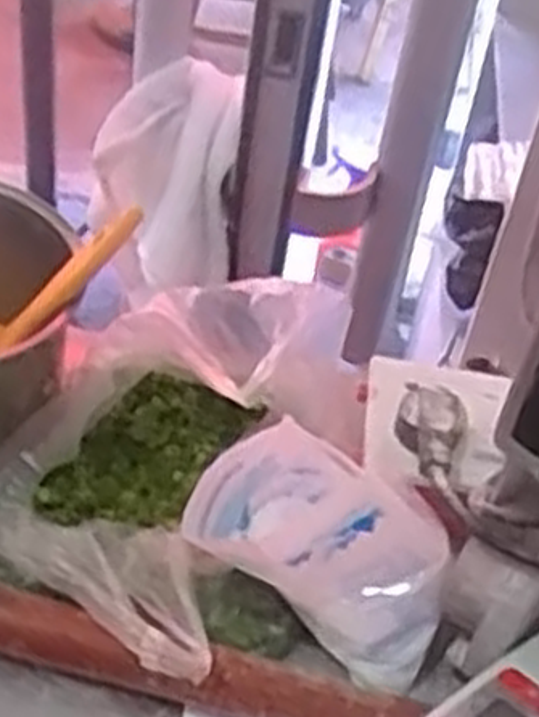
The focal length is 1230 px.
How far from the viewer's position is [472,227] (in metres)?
1.441

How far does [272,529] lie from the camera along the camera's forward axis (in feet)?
2.034

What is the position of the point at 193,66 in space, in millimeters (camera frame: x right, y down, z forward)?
(-57, -218, 942)

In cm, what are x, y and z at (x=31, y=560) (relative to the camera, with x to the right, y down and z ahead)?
(-11.1, 9.5, 56.9)

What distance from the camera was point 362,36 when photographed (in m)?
2.820

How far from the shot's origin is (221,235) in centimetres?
89.9

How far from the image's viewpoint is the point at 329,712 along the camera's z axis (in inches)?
21.96

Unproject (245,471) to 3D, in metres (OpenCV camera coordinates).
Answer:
(-0.012, 0.055, 0.594)

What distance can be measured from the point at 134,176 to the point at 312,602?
16.46 inches

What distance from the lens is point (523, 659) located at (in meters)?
0.572

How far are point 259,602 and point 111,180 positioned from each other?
39.7 cm

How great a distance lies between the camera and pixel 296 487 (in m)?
0.619

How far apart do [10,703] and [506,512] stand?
0.819 feet

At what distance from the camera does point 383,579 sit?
0.583m

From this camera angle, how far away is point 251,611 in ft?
1.977

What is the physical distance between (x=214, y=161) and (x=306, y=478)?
1.136 feet
